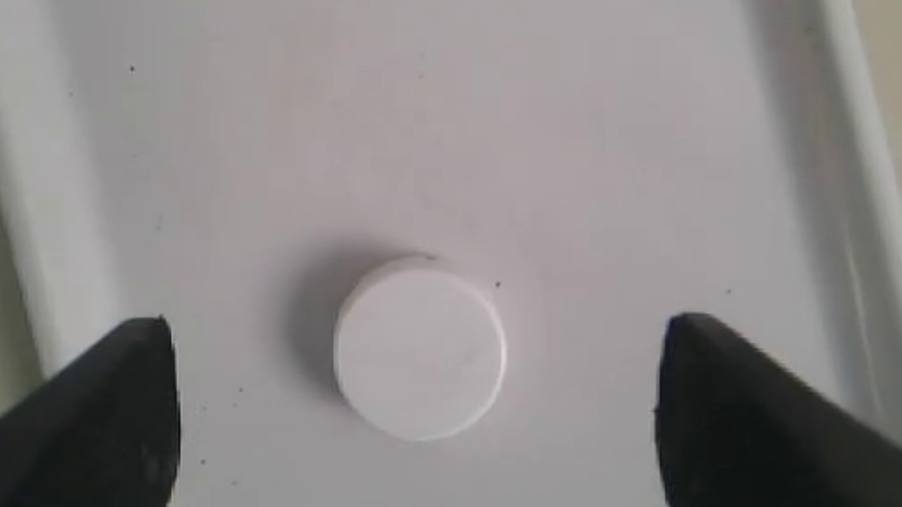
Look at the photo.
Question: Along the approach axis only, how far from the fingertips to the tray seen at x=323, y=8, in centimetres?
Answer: 11.0 centimetres more.

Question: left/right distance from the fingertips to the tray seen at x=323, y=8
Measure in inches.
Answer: From here, 0.8 inches left.

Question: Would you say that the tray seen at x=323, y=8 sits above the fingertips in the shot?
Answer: Yes.

